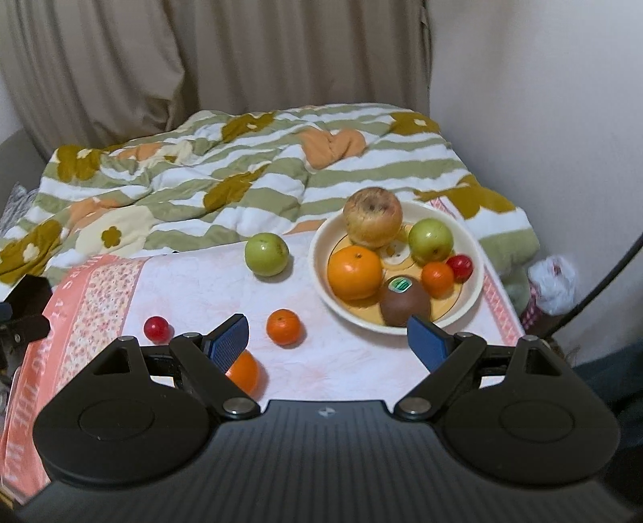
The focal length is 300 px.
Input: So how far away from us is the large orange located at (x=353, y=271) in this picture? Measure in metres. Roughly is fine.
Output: approximately 0.30 m
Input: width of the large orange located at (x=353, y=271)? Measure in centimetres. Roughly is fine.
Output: approximately 6 cm
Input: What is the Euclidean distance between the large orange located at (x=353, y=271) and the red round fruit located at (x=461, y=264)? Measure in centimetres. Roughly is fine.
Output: approximately 12 cm
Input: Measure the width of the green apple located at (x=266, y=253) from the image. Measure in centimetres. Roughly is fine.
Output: approximately 5 cm
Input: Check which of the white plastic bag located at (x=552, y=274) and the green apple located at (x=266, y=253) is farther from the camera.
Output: the white plastic bag
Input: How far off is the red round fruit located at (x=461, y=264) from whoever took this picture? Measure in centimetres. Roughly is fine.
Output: approximately 31 cm
